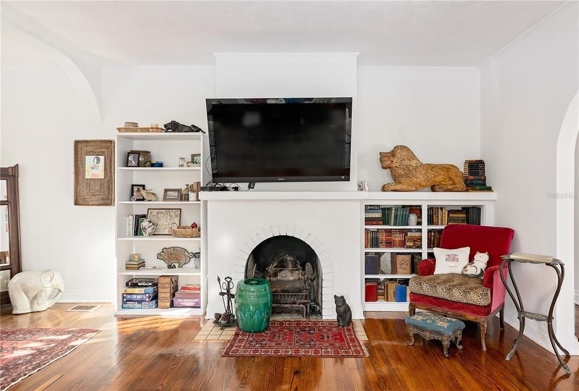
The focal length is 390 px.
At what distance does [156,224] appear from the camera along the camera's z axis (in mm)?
4410

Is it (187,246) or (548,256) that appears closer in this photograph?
(548,256)

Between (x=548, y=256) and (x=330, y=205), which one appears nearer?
(x=548, y=256)

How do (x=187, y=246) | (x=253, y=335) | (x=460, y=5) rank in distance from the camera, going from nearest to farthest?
(x=460, y=5) → (x=253, y=335) → (x=187, y=246)

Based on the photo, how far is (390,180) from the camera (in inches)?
177

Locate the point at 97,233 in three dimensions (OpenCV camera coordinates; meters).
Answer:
(-2.22, 0.44, 4.55)

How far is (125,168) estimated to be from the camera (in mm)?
4102

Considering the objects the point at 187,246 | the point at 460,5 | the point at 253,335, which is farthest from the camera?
the point at 187,246

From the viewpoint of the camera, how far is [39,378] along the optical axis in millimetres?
2723

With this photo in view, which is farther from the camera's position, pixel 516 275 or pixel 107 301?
pixel 107 301

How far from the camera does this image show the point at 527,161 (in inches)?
139

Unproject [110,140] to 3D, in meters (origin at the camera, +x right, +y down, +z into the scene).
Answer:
(-2.03, -0.63, 4.48)

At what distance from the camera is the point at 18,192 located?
4.52 m

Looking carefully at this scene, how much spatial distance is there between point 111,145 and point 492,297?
4.15 meters

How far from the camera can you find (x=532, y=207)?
3453mm

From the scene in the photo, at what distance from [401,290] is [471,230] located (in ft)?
3.19

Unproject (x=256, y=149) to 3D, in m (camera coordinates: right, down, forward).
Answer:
(-0.32, -0.45, 3.87)

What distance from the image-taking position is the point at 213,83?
4457 mm

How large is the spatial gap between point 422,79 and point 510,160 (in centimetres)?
135

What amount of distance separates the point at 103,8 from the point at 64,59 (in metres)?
1.28

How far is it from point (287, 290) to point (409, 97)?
2.56 metres

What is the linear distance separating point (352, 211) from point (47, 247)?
3.52 m

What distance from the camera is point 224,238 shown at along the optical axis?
4.04 metres
